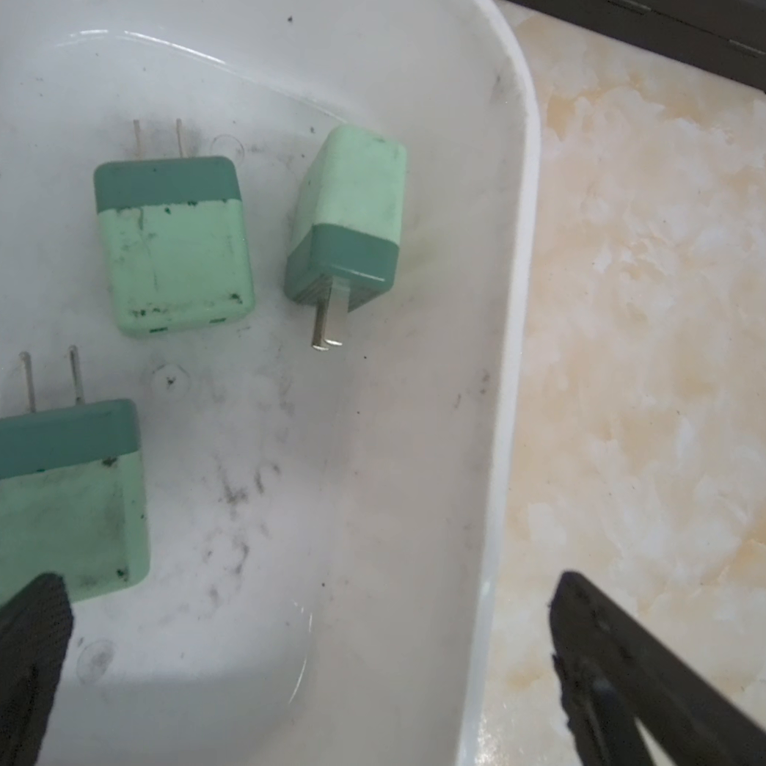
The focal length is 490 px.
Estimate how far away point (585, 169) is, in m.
0.22
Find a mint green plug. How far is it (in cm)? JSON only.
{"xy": [169, 204], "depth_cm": 14.0}
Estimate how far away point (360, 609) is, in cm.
15.1
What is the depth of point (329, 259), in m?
0.14
